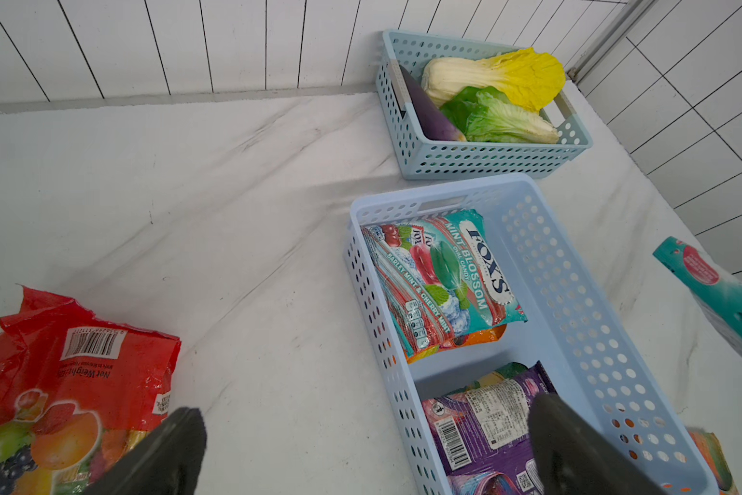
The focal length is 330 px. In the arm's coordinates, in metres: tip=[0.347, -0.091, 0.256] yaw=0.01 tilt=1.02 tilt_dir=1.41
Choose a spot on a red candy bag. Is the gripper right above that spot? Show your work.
Red candy bag: at (14, 432)
Spot straight below the gripper: (281, 431)
Gap right in the image ≈ -0.172 m
Gap up in the image ≈ 0.000 m
Image right, in the arm's axes = (cos(yaw), sin(yaw)) = (cos(0.01), sin(0.01)) = (1.000, 0.010)
Image up, in the arm's axes = (-sin(yaw), cos(yaw)) = (-0.010, 1.000)
Move = gap right · image right + gap up · image up = -0.172 · (1.000, 0.010) + 0.000 · (-0.010, 1.000) = (-0.172, -0.002) m
Target = tip + move = (0.347, -0.091) + (-0.172, -0.002) = (0.175, -0.093) m
Distance to move = √((-0.172)² + (-0.002)²) = 0.172 m
Lined up (within 0.02 m)? 0.172 ≥ 0.02, so no
